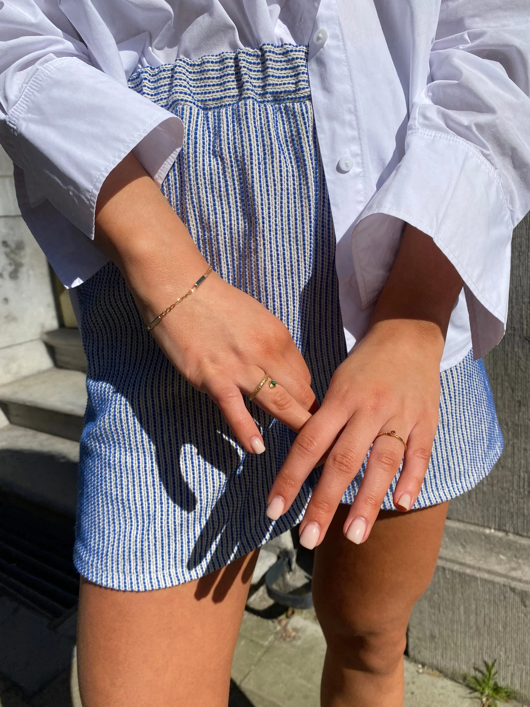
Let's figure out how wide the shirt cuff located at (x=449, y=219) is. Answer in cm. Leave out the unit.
14.3
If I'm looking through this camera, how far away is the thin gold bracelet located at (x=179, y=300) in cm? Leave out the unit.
47.9
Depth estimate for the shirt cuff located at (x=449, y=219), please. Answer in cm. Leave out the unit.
48.5
